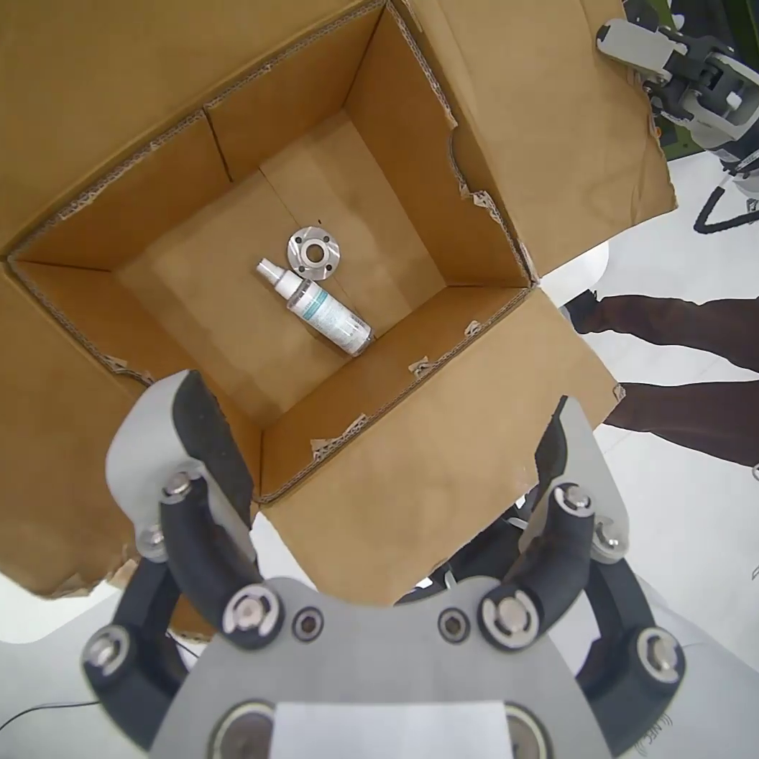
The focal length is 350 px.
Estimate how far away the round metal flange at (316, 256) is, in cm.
35.0
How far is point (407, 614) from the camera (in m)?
0.057
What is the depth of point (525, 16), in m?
0.207
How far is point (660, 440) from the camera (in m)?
1.564
